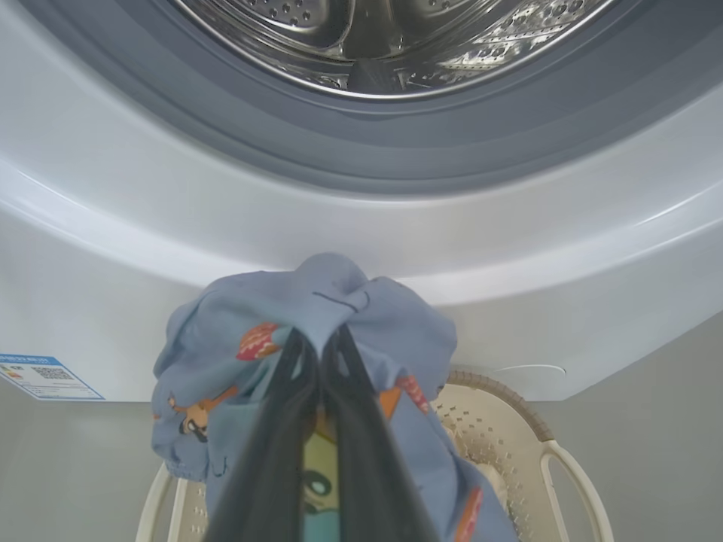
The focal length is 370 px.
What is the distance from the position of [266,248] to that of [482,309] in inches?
5.96

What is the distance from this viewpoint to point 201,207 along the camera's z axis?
0.194m

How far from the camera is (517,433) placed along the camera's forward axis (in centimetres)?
32.4

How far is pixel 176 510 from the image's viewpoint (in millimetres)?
240

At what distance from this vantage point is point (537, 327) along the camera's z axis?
295mm

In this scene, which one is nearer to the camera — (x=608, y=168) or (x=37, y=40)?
(x=37, y=40)

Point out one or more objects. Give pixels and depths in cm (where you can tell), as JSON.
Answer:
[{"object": "small blue label", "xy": [38, 375], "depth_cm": 30.0}, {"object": "steel drum", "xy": [376, 38]}]

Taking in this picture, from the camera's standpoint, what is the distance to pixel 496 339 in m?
0.305

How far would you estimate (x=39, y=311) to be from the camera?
22.4 centimetres

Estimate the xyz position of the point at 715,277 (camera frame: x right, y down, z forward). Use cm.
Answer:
(23.6, 0.4, 26.0)

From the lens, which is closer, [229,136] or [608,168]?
[229,136]

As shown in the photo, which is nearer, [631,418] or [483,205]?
[483,205]

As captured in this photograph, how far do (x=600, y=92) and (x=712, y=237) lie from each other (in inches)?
4.53

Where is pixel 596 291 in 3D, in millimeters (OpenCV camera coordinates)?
(154, 13, 258)

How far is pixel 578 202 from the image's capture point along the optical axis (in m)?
0.217

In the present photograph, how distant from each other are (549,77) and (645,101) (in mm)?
56

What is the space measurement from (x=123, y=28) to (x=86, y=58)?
0.066 ft

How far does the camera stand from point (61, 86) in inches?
5.36
